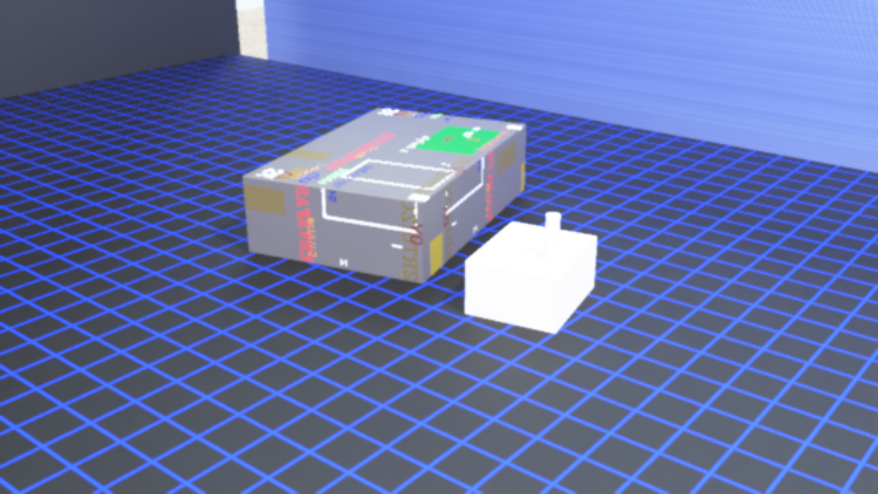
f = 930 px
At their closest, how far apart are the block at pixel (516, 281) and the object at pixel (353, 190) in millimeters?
45
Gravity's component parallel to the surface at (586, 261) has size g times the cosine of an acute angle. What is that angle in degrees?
1
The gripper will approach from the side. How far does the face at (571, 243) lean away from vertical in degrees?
90
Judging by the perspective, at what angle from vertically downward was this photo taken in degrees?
67
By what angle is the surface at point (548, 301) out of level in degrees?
90
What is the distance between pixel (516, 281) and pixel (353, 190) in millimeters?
141
